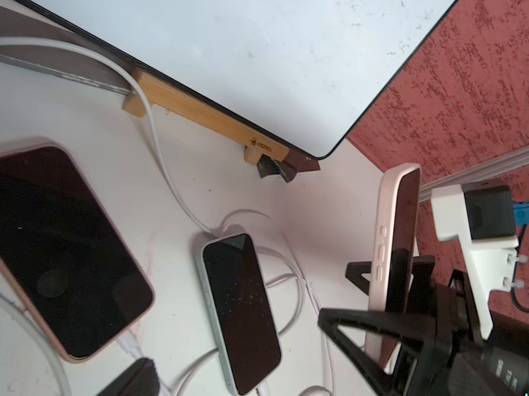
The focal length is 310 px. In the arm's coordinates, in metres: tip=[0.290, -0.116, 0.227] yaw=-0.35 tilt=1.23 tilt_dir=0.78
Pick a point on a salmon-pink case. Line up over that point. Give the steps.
Salmon-pink case: at (49, 252)
Spot straight below the gripper: (65, 385)
Gap right in the picture ≈ -0.040 m
Gap up in the picture ≈ 0.078 m
Picture right, in the arm's axes = (cos(yaw), sin(yaw)) = (cos(-0.35), sin(-0.35)) = (0.939, -0.343)
Picture up, in the arm's axes = (-sin(yaw), cos(yaw)) = (0.343, 0.939)
Move = gap right * picture right + gap up * picture up = -0.040 * (0.939, -0.343) + 0.078 * (0.343, 0.939) = (-0.011, 0.087) m
Target = tip + move = (0.290, -0.116) + (-0.011, 0.087) = (0.279, -0.029) m
Length of the move = sqrt((-0.011)^2 + 0.087^2) = 0.088 m
Lined up to begin with (within 0.02 m)? 0.088 >= 0.02, so no
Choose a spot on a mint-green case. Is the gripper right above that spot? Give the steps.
Mint-green case: at (240, 313)
Spot straight below the gripper: (65, 385)
Gap right in the picture ≈ 0.136 m
Gap up in the picture ≈ 0.066 m
Picture right, in the arm's axes = (cos(yaw), sin(yaw)) = (cos(-0.35), sin(-0.35)) = (0.939, -0.343)
Picture up, in the arm's axes = (-sin(yaw), cos(yaw)) = (0.343, 0.939)
Move = gap right * picture right + gap up * picture up = 0.136 * (0.939, -0.343) + 0.066 * (0.343, 0.939) = (0.150, 0.015) m
Target = tip + move = (0.290, -0.116) + (0.150, 0.015) = (0.440, -0.101) m
Length of the move = sqrt(0.150^2 + 0.015^2) = 0.151 m
Lined up (within 0.02 m)? 0.151 >= 0.02, so no
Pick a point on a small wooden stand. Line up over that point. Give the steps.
Small wooden stand: at (201, 110)
Spot straight below the gripper: (65, 385)
Gap right in the picture ≈ 0.022 m
Gap up in the picture ≈ 0.231 m
Picture right, in the arm's axes = (cos(yaw), sin(yaw)) = (cos(-0.35), sin(-0.35)) = (0.939, -0.343)
Picture up, in the arm's axes = (-sin(yaw), cos(yaw)) = (0.343, 0.939)
Move = gap right * picture right + gap up * picture up = 0.022 * (0.939, -0.343) + 0.231 * (0.343, 0.939) = (0.100, 0.209) m
Target = tip + move = (0.290, -0.116) + (0.100, 0.209) = (0.390, 0.093) m
Length of the move = sqrt(0.100^2 + 0.209^2) = 0.232 m
Lined up to begin with (within 0.02 m)? 0.232 >= 0.02, so no
